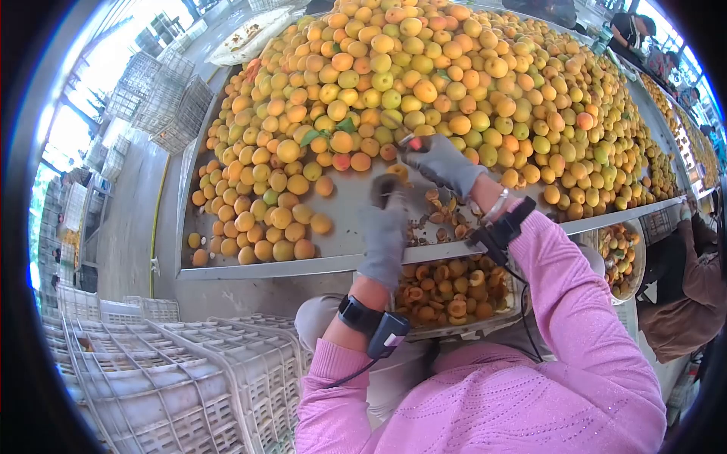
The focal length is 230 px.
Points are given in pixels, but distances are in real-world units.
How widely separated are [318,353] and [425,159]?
329 millimetres

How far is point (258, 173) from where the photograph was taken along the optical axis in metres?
0.431

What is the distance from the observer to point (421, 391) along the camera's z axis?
25.8cm

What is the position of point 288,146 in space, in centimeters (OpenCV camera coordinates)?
(-19.2, -17.1, 43.1)

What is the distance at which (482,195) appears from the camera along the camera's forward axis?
1.007ft

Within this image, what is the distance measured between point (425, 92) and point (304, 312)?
45.9 cm

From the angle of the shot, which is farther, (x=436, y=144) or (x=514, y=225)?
(x=436, y=144)

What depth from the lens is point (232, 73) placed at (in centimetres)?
59.6

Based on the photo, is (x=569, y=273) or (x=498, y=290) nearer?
(x=569, y=273)

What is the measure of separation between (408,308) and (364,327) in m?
0.316

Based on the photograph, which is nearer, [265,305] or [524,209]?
[524,209]

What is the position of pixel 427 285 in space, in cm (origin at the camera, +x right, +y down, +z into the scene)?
(11.5, 14.4, 57.3)

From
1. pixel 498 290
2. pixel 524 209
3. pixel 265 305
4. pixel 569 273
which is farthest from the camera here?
pixel 265 305

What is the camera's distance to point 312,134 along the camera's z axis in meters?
0.430

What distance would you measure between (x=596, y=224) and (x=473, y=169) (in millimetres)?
377

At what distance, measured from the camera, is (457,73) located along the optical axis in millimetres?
373

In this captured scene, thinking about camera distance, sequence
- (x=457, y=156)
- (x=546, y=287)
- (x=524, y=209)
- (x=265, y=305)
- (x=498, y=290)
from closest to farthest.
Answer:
(x=546, y=287) < (x=524, y=209) < (x=457, y=156) < (x=498, y=290) < (x=265, y=305)

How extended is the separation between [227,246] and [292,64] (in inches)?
17.50

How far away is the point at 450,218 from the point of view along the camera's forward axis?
0.424 m

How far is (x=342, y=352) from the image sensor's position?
0.275m

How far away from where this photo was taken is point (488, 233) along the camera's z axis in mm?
321

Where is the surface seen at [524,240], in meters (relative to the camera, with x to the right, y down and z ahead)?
(0.189, 0.016, 0.269)

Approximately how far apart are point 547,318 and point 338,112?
501mm
